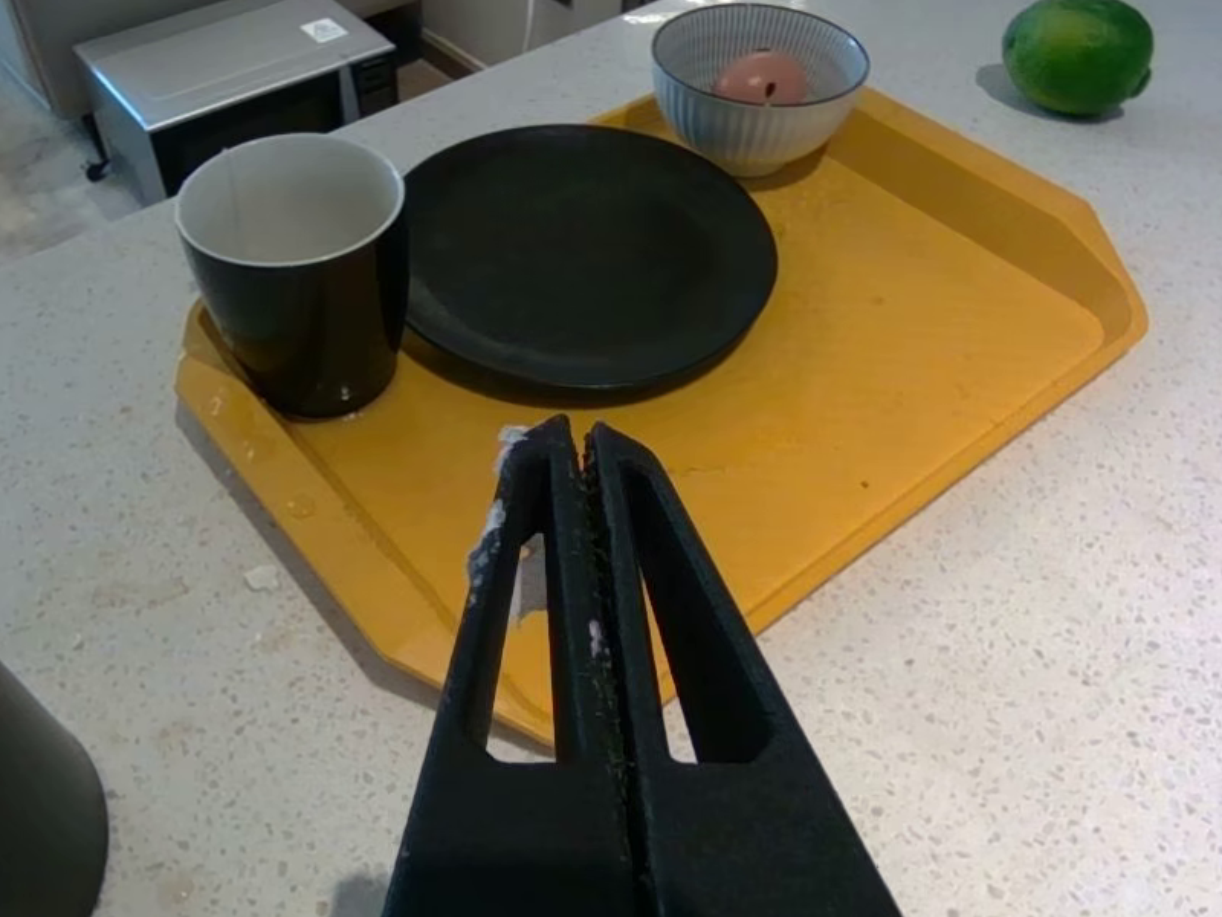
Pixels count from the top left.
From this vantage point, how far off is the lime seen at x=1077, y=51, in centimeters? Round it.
57 cm or so.
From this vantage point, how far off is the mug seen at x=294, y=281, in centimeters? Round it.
37 cm or so.
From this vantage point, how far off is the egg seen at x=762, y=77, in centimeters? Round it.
55 cm or so.
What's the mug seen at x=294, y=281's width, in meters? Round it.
0.08 m or so.
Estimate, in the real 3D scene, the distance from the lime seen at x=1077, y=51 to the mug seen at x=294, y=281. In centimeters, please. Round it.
Approximately 49 cm.
